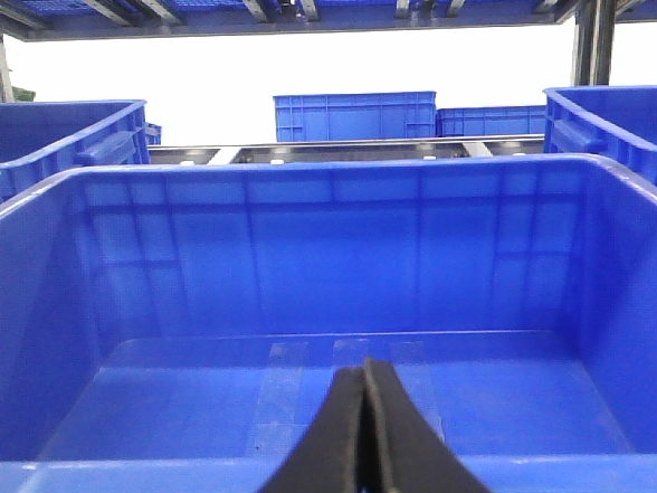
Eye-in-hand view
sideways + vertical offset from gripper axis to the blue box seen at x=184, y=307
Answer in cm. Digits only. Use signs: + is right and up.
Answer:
[-14.7, -13.5]
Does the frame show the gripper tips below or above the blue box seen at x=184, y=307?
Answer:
below
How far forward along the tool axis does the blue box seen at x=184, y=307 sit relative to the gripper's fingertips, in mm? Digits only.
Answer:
329
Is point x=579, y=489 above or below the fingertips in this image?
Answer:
below
